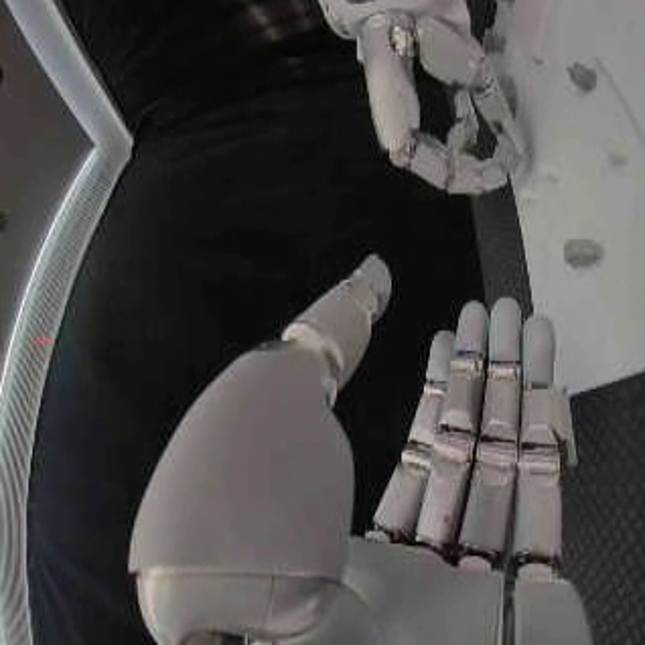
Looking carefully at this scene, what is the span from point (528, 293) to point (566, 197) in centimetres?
10.8

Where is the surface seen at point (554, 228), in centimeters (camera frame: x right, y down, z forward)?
(20.1, -7.7, 18.8)

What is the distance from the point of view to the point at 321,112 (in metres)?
1.15

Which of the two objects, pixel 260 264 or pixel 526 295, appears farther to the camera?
pixel 260 264

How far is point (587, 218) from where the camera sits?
14.3 centimetres

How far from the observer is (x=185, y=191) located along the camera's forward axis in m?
1.17

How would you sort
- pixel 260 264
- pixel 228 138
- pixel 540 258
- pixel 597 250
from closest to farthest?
pixel 597 250, pixel 540 258, pixel 260 264, pixel 228 138

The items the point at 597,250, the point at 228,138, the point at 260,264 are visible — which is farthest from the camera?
the point at 228,138

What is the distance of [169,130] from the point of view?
145.2cm

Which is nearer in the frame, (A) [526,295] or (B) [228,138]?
(A) [526,295]

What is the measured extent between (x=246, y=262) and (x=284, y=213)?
0.19m

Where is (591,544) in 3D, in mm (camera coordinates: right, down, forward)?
(196, 123, 110)

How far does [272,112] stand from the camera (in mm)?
1245

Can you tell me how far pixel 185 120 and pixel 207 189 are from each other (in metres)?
0.69

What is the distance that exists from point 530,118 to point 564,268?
5.43 inches

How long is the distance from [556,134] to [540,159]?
0.02 m

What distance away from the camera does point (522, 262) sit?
264 millimetres

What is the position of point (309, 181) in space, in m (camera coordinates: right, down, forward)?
(-0.054, -0.417, 0.991)

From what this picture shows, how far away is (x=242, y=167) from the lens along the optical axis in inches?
44.52

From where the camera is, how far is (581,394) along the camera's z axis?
154mm

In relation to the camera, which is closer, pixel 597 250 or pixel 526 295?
pixel 597 250

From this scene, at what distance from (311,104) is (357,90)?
22.3 cm

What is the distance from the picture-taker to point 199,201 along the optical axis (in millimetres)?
1115
